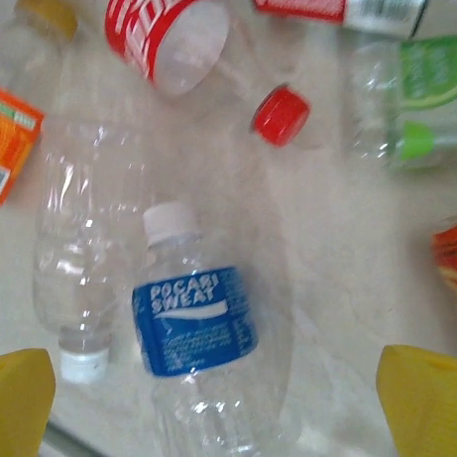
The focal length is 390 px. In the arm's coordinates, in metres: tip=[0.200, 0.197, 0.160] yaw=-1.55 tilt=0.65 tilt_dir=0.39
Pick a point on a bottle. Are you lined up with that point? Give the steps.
Bottle: at (437, 100)
Going straight down, the gripper lands at: (279, 312)
Offset right in the image ~ 0.079 m
Offset up in the image ~ 0.096 m
Image right, in the arm's axes = (cos(yaw), sin(yaw)) = (cos(-1.55), sin(-1.55)) = (0.021, -1.000)
Image up, in the arm's axes = (-sin(yaw), cos(yaw)) = (1.000, 0.021)
Move = offset right * image right + offset up * image up = 0.079 * (0.021, -1.000) + 0.096 * (1.000, 0.021) = (0.098, -0.077) m
Goal = tip + move = (0.200, 0.197) + (0.098, -0.077) = (0.298, 0.120) m
Length of the move = sqrt(0.098**2 + (-0.077)**2) = 0.125 m
Lined up (within 0.02 m)? 0.125 >= 0.02, so no
